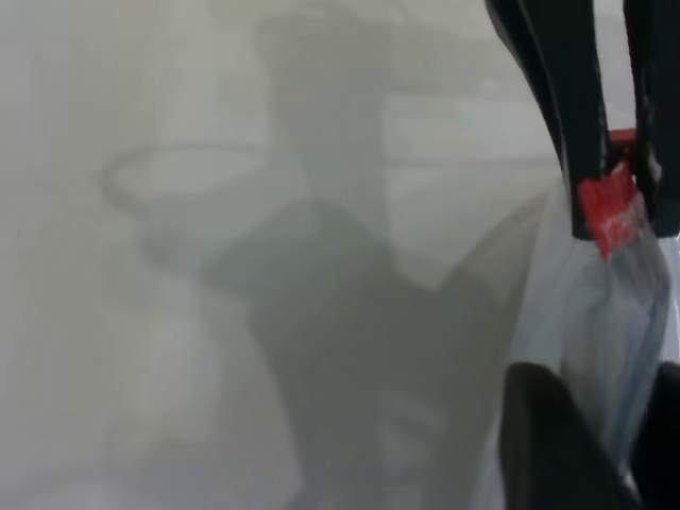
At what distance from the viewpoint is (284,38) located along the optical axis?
34.9 centimetres

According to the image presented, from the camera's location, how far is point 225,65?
326mm

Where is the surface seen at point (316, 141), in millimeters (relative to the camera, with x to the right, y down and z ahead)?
(-15, -59, 314)

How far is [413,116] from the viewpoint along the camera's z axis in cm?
34.1

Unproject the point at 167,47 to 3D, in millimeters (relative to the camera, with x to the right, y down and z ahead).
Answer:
(-88, -105, 320)

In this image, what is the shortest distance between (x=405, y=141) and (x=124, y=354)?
0.560 ft

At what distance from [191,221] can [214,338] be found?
0.05 meters

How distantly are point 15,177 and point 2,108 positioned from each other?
3.8 centimetres

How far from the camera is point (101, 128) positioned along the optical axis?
11.27 inches

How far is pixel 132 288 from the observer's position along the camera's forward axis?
249mm

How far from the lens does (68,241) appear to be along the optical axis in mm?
253

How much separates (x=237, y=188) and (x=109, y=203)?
0.173 feet

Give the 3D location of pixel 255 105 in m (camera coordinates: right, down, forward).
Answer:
(-0.045, -0.077, 0.318)

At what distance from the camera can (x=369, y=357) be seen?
0.25 m

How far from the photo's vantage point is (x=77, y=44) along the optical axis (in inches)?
12.09

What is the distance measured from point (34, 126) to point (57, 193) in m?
0.04

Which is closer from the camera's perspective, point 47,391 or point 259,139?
point 47,391

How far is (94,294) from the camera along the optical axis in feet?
0.80

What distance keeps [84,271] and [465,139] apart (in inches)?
7.71
